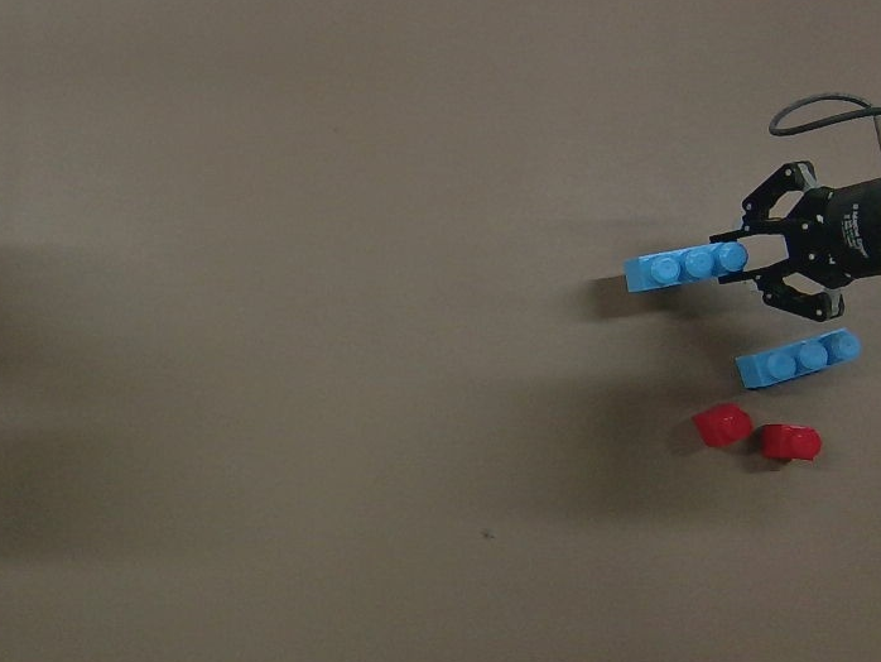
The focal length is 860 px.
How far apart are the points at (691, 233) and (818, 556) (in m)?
0.335
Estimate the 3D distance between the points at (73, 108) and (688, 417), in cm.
68.9
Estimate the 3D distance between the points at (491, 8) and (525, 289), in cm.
29.5
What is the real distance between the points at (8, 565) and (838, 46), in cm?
97.9
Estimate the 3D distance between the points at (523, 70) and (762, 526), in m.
0.508
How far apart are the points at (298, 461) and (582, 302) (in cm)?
32.1
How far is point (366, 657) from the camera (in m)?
0.816
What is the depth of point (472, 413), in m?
0.847
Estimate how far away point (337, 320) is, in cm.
85.5
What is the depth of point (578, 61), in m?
0.890
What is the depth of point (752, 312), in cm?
85.3
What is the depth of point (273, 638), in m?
0.820
